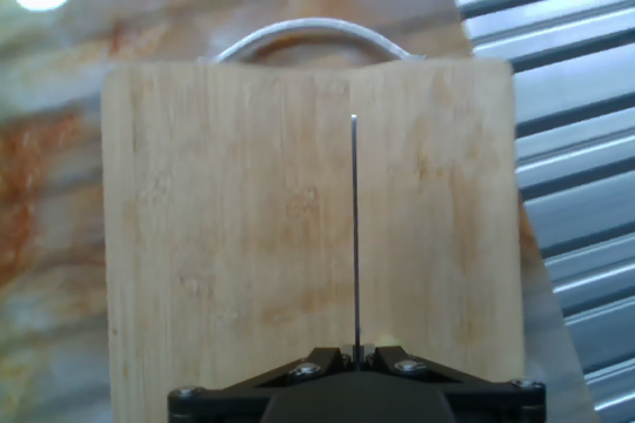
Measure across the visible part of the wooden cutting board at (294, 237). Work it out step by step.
Real span ~ 23.3 cm
Opposite edges: (106, 245), (516, 228)
Span in the image = sqrt((516 - 106)**2 + (245 - 228)**2) = 410 px
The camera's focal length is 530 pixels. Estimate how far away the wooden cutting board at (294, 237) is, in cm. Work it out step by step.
Depth = focal length * real span / span in the image = 530 * 23.3 / 410 = 30.1 cm
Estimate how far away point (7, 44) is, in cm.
30.6
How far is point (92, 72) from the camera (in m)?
0.310
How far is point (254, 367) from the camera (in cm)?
30.2
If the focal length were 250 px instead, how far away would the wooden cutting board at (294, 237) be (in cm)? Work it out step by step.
Depth = focal length * real span / span in the image = 250 * 23.3 / 410 = 14.2 cm
